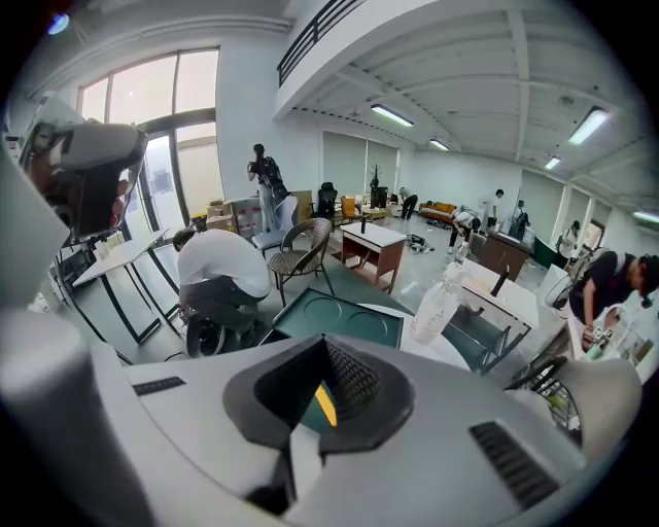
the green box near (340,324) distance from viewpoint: 1 ft
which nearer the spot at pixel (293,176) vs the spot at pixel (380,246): the spot at pixel (380,246)
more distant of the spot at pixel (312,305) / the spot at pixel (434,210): the spot at pixel (434,210)
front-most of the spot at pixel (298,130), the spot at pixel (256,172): the spot at pixel (256,172)
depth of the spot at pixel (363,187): 16 ft
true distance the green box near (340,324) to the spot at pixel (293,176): 13 ft
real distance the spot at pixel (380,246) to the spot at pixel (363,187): 14 ft
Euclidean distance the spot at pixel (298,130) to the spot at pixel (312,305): 14 ft
